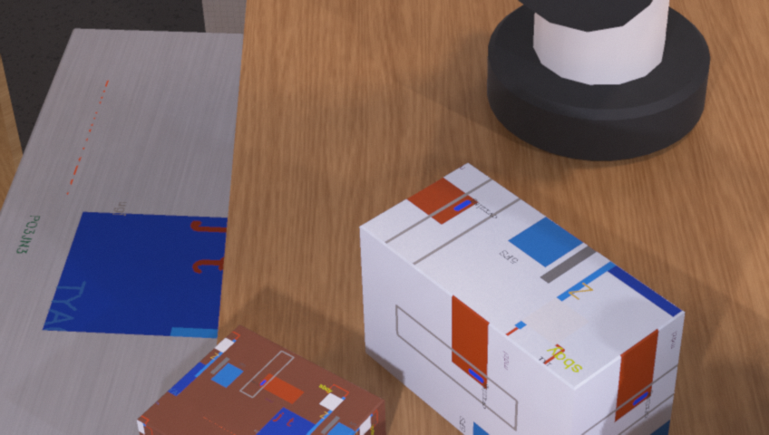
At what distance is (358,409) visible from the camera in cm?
70.9

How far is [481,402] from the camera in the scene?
27.78 inches

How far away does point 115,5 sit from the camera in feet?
8.09

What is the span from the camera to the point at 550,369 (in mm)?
651

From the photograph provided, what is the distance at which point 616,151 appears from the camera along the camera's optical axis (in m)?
0.86

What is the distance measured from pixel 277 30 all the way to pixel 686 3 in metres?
0.24

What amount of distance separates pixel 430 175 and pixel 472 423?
186mm

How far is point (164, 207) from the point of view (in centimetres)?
85.5

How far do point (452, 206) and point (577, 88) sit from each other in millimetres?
168

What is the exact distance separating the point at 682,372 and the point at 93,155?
1.117ft

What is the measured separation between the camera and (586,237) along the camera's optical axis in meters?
0.83

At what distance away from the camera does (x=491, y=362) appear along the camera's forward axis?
26.90 inches

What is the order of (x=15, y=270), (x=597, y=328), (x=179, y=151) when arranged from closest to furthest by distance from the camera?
(x=597, y=328), (x=15, y=270), (x=179, y=151)

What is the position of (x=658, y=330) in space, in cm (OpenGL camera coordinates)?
(11.2, -4.6, -66.6)

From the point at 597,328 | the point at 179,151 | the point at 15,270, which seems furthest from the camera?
the point at 179,151

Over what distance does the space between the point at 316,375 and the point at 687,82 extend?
0.28 metres

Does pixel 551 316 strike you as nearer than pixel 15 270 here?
Yes

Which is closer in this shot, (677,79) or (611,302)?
(611,302)

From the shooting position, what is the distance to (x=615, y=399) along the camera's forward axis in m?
0.67

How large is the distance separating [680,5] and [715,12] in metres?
0.02

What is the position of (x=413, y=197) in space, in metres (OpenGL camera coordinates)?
(0.013, 0.009, -0.731)

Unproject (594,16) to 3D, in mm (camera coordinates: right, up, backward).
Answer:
(105, 101, -819)

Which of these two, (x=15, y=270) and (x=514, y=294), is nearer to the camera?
(x=514, y=294)
